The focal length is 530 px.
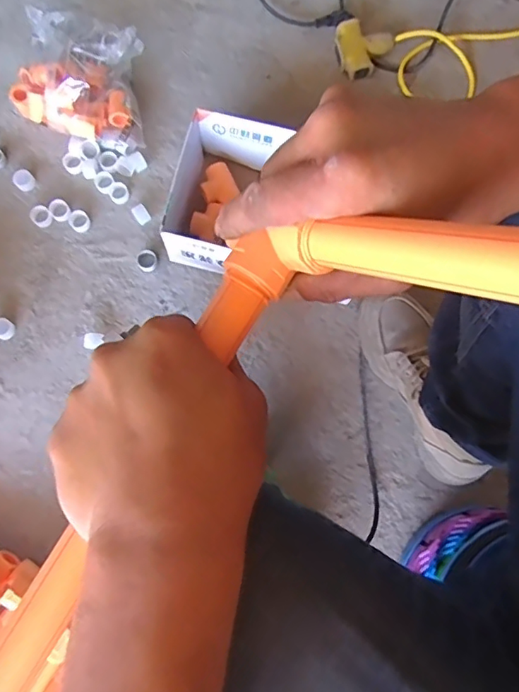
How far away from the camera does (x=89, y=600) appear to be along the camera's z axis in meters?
0.20

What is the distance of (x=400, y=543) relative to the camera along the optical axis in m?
0.73

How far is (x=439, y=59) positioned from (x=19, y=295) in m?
0.76

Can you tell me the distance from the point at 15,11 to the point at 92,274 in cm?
46.4

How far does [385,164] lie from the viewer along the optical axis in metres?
0.22

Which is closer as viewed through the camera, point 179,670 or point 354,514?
point 179,670

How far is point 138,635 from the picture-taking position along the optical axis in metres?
0.18

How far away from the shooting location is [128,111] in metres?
0.79

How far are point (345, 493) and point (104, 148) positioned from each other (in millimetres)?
618

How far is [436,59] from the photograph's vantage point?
33.56 inches

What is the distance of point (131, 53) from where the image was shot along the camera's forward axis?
758 millimetres

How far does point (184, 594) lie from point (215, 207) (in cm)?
65.5

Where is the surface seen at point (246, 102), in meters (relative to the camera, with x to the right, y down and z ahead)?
(-0.020, -0.391, 0.850)

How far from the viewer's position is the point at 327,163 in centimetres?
21.9

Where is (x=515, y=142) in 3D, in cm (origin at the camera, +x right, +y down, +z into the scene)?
(11.1, -8.8, 22.7)

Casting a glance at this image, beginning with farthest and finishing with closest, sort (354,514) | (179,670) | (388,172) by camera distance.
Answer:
(354,514)
(388,172)
(179,670)

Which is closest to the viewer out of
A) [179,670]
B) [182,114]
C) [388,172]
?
[179,670]

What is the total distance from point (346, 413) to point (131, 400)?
0.57 meters

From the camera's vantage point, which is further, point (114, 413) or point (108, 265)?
point (108, 265)

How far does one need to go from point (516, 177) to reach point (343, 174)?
80mm

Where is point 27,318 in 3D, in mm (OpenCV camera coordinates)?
(-336, -40, 773)

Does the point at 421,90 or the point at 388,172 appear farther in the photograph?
the point at 421,90

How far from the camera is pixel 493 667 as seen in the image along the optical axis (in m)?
0.32
